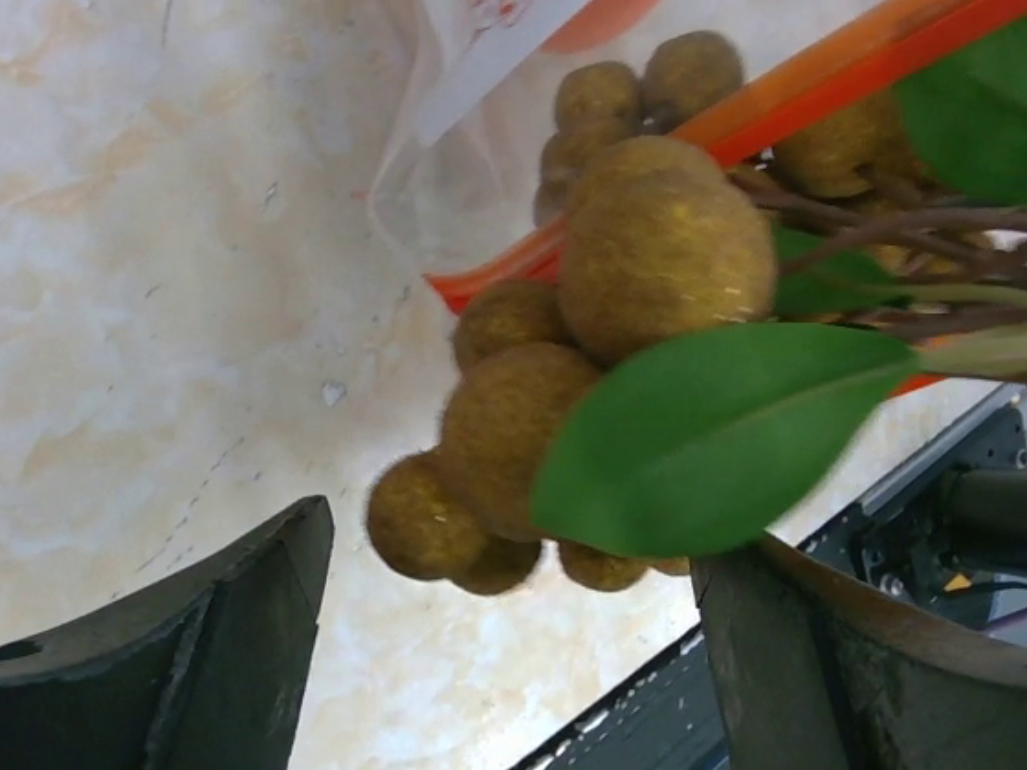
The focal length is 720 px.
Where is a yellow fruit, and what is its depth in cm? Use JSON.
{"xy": [670, 255], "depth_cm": 8.7}
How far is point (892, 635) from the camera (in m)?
0.08
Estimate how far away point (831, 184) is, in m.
0.12
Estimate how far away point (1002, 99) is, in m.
0.10
